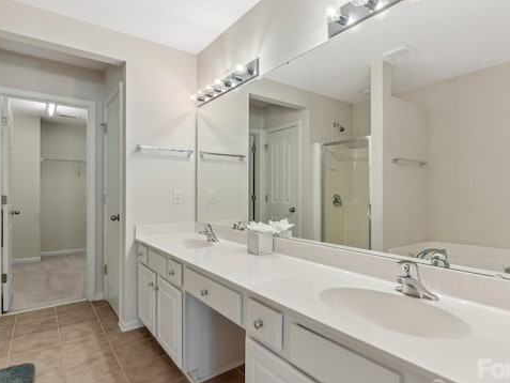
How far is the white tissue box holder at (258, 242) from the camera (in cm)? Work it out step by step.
Edges: (246, 242), (273, 242)
Physical size ≈ 15.9 cm
Size in the image = 273 - 246 = 27 px
Focal length ≈ 290 px
Depth = focal length * physical size / size in the image = 290 * 15.9 / 27 = 170.8 cm
